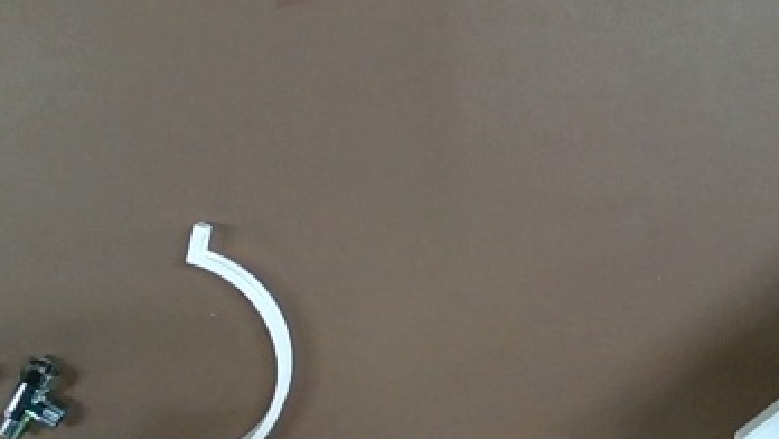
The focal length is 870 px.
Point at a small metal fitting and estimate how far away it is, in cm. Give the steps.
Position in the image: (32, 399)
Opposite edges: (14, 393), (65, 415)
Span in pixels = sqrt((65 - 14)^2 + (415 - 393)^2) = 56 px
True span ≈ 3.8 cm
Distance = focal length * true span / span in pixels = 870 * 3.8 / 56 = 59.0 cm
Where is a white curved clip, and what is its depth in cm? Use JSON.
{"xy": [285, 359], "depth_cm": 59.9}
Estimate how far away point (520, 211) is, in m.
0.589
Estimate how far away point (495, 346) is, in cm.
60.7
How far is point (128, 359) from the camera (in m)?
0.605
